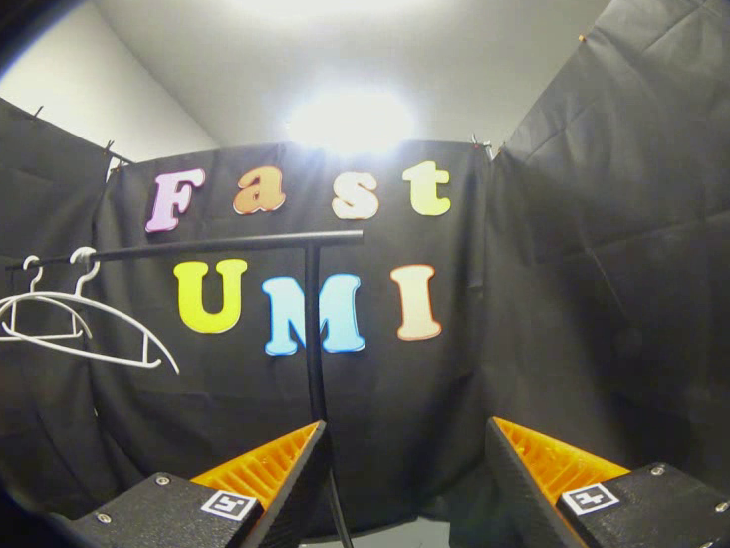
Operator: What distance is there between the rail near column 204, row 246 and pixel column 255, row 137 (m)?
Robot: 3.396 m
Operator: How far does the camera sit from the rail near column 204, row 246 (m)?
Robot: 0.357 m
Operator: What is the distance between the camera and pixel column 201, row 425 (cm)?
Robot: 98.7 cm
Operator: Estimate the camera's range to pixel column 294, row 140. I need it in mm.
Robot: 1364 mm
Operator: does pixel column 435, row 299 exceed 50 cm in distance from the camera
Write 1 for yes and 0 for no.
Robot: 1
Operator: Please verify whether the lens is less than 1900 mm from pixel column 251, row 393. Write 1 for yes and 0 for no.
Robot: 1
